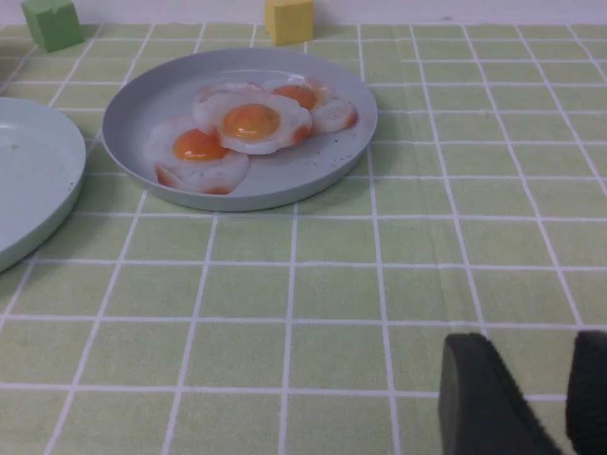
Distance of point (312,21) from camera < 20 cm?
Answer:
nope
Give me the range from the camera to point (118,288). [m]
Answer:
around 0.303 m
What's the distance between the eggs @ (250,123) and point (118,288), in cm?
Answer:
around 14.2 cm
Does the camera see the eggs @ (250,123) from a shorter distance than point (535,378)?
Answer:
nope
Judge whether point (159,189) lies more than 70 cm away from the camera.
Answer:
nope
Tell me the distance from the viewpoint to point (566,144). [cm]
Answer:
around 39.7 cm
